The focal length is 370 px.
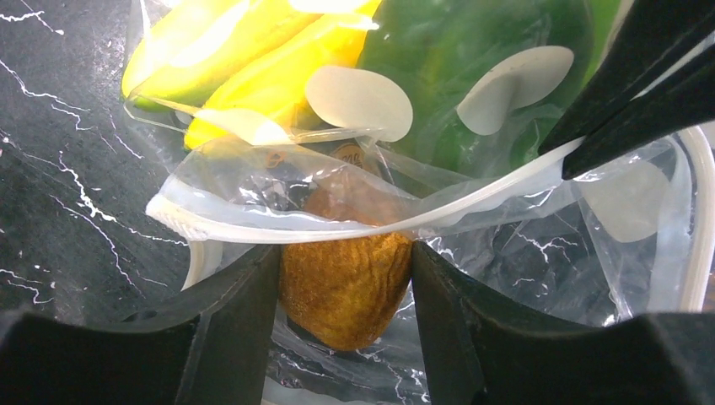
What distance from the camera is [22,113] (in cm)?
14.2

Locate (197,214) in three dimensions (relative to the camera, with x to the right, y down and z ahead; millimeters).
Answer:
(-38, 2, 89)

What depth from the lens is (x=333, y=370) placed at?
17.1cm

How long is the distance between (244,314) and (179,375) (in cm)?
3.5

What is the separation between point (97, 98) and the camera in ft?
0.488

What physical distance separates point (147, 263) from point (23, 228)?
0.156 ft

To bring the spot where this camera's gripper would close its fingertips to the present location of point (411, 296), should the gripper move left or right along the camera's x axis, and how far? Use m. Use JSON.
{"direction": "right", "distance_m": 0.032}

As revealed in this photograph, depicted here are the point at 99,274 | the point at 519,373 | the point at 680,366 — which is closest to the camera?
the point at 680,366

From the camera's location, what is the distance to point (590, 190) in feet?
0.423

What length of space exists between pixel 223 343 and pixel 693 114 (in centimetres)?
10.3

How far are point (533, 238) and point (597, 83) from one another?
0.456 feet

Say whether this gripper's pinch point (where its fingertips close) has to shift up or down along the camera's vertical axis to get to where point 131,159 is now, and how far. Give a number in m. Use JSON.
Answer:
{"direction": "up", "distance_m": 0.037}

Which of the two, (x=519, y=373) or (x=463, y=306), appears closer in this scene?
(x=519, y=373)

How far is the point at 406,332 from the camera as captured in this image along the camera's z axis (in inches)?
7.09

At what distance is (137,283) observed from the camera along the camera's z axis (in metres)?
0.151

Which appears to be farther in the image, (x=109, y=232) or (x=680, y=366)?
(x=109, y=232)

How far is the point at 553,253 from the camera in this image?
20.2 centimetres

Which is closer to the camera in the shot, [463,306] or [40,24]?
[463,306]

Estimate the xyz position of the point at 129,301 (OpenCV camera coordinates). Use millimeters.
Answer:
(-92, 40, 151)

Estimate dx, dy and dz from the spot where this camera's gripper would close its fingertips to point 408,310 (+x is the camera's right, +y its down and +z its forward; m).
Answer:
(0.031, 0.034, 0.031)

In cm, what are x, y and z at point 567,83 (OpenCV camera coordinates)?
(5.4, -3.0, 9.0)

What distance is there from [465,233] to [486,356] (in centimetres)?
12.8

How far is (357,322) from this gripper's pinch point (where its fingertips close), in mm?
32

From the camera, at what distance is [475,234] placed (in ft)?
0.624

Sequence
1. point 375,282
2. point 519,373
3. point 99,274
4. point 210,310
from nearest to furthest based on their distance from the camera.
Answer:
1. point 519,373
2. point 210,310
3. point 375,282
4. point 99,274

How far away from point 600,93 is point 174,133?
0.495ft

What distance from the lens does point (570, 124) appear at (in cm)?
8.6
